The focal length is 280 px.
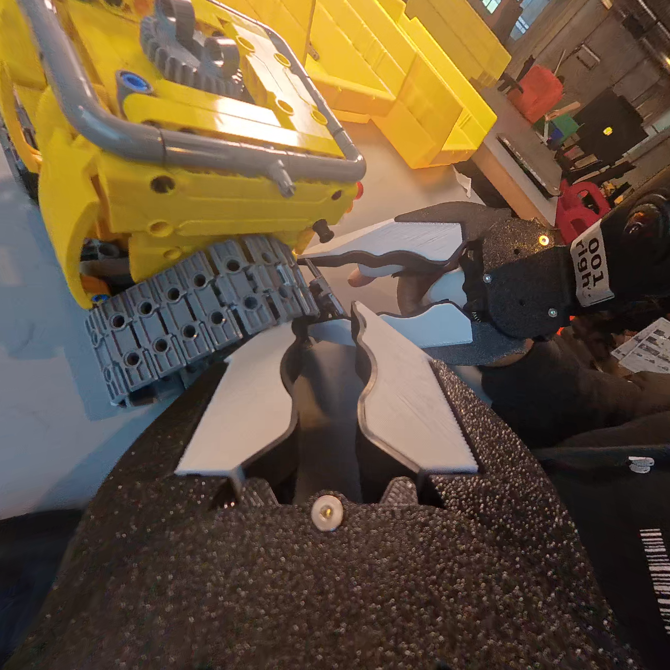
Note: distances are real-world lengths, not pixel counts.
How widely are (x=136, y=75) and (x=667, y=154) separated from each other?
6722mm

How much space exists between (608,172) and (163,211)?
3.321m

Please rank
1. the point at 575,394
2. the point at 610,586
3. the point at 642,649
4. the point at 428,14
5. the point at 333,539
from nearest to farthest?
the point at 333,539 < the point at 642,649 < the point at 610,586 < the point at 575,394 < the point at 428,14

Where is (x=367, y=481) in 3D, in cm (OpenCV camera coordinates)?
(2.1, 9.4, 18.0)

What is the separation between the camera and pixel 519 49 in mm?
4052

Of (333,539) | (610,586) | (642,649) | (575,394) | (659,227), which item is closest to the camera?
(333,539)

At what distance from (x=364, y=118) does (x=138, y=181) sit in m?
0.476

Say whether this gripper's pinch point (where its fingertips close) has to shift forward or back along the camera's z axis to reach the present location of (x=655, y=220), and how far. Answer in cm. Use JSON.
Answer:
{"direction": "back", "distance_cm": 4.6}

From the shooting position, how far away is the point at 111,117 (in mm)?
60

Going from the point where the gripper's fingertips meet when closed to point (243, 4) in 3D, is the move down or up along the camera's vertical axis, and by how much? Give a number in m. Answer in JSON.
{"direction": "up", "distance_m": 0.322}

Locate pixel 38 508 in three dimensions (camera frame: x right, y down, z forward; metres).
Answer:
(-0.113, 0.066, 0.107)

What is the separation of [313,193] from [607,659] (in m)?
0.127

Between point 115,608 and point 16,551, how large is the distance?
0.089 m

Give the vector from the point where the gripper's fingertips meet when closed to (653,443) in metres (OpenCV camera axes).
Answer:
(0.218, 0.089, 0.040)

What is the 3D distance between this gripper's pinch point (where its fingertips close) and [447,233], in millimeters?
83

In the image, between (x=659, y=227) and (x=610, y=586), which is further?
(x=610, y=586)

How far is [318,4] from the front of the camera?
41.3 cm

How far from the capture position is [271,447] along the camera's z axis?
68mm

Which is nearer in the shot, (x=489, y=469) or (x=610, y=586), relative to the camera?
(x=489, y=469)

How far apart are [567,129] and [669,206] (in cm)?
451.9

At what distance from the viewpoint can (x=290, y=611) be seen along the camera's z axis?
0.041 metres

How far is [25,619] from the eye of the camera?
84mm

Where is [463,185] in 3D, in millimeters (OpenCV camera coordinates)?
(259, -302, 568)

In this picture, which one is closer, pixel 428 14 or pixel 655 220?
pixel 655 220

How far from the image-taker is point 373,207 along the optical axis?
1.131 ft

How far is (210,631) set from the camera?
0.039 m

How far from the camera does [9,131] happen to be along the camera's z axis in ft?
0.316
